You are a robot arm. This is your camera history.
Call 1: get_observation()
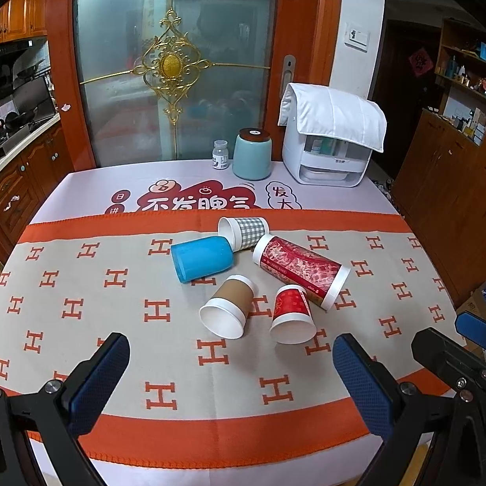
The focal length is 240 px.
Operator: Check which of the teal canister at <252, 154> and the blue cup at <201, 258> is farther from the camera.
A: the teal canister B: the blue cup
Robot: A
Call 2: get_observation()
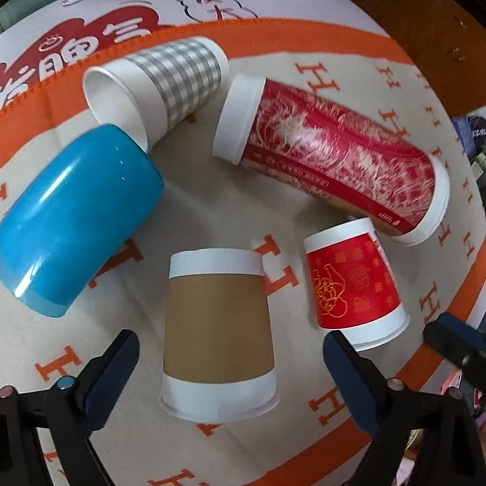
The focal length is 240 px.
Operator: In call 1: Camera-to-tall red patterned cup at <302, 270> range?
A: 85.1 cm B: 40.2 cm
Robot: B
